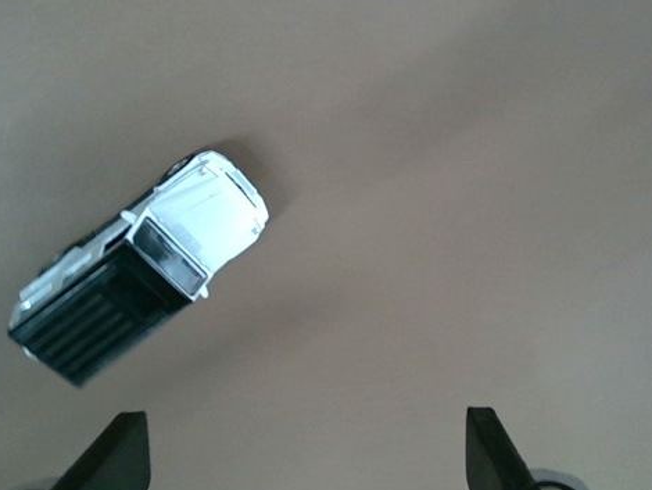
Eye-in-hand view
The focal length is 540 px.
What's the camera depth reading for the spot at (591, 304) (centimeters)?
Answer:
35.8 centimetres
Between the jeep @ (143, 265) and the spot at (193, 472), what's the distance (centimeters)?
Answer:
17.9 centimetres
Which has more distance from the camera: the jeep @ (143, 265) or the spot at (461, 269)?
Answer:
the spot at (461, 269)
